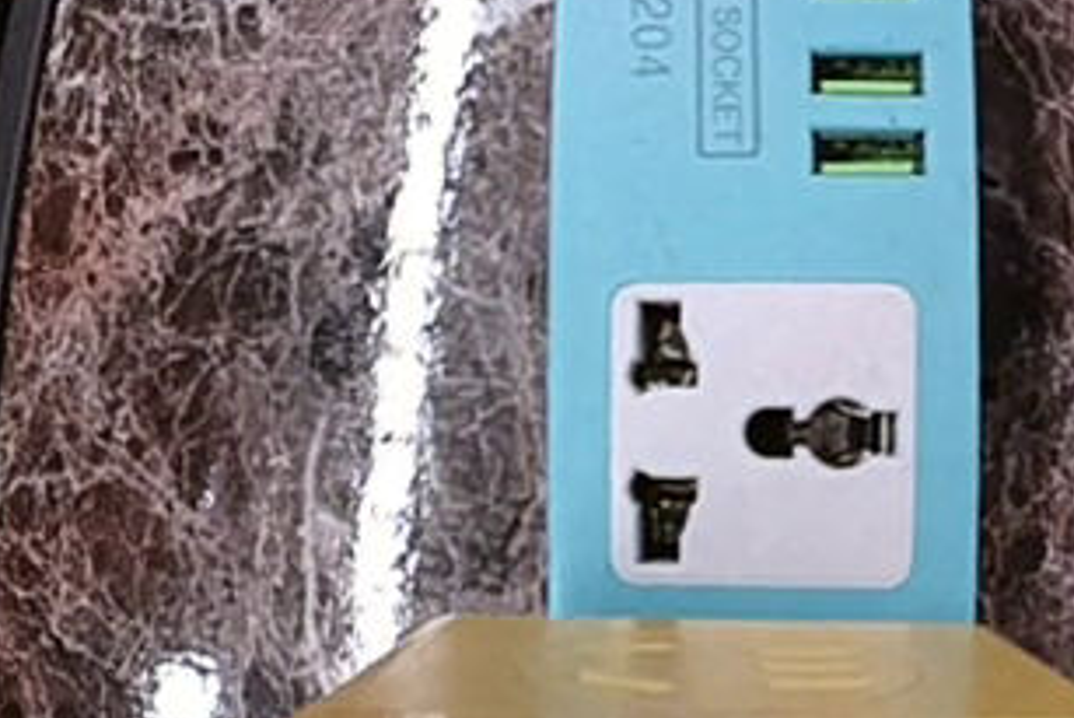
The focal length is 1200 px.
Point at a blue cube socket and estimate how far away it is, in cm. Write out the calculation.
Pixel: (767, 260)
Edge pixels: (554, 208), (974, 208)
Apparent size = 974 - 554 = 420 px
Actual size: about 4.7 cm
Distance = focal length * actual size / apparent size = 1200 * 4.7 / 420 = 13.4 cm
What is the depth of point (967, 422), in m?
0.13
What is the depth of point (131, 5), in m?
0.17
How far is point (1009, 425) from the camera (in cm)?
16.0
